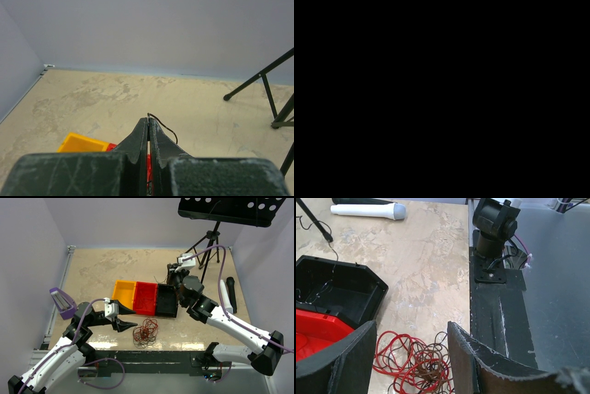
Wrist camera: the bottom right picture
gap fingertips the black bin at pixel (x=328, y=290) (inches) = 15
